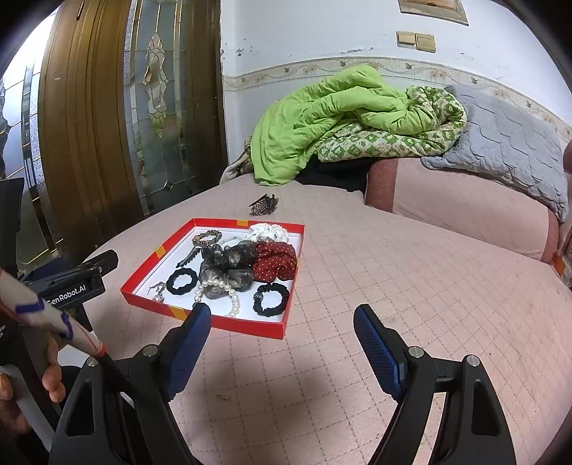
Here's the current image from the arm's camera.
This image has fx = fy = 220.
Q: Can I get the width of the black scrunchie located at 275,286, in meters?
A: 0.046 m
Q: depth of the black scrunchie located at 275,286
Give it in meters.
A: 0.315 m
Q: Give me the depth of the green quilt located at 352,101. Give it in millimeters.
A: 599 mm
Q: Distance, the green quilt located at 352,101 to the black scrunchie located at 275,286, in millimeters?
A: 670 mm
